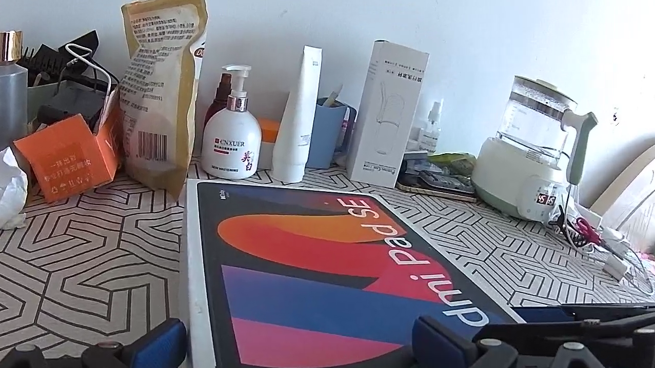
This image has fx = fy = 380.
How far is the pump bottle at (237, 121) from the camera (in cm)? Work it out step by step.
Actual size ≈ 6.2 cm
Edge pixels: (209, 120), (258, 123)
Apparent size = √((258 − 209)² + (123 − 120)²) = 49 px
Depth = focal length × actual size / apparent size = 380 × 6.2 / 49 = 48.1 cm
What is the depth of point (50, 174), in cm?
32.5
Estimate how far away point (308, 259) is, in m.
0.20
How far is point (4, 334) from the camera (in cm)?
19.1
